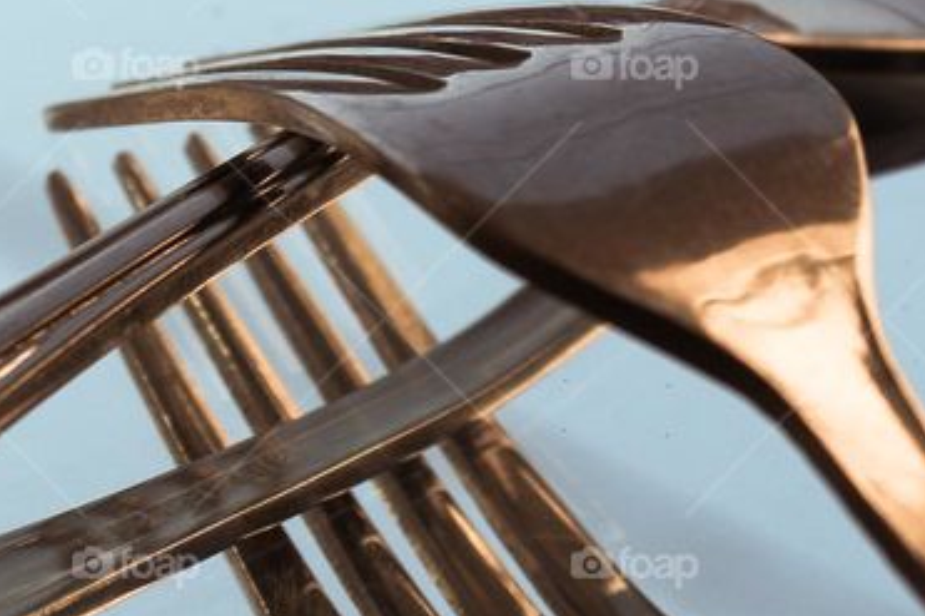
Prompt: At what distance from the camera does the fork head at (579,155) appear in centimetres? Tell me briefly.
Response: 25.5 cm.

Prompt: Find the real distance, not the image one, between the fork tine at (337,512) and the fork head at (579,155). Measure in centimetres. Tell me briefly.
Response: About 3.0 cm apart.

